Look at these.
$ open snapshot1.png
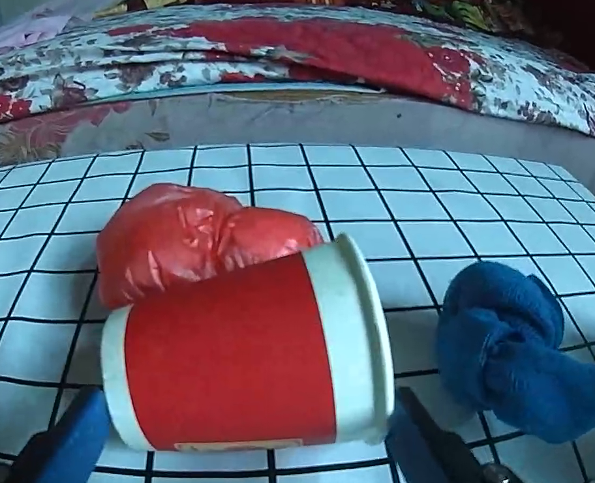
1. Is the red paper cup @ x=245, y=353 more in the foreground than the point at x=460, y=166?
Yes
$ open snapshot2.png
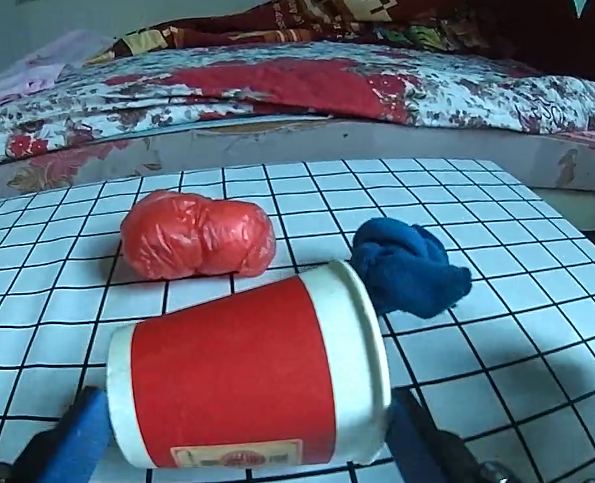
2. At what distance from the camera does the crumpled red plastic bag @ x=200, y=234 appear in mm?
244
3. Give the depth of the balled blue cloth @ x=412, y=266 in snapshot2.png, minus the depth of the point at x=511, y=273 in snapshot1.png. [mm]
57
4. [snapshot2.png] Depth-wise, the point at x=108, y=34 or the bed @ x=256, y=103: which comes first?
bed @ x=256, y=103
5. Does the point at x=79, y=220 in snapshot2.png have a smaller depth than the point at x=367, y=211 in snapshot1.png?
No
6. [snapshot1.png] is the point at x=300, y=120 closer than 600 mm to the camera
Yes
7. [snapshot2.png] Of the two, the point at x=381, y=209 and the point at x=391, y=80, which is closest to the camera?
point at x=381, y=209
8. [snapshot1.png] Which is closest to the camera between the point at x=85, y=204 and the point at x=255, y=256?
point at x=255, y=256
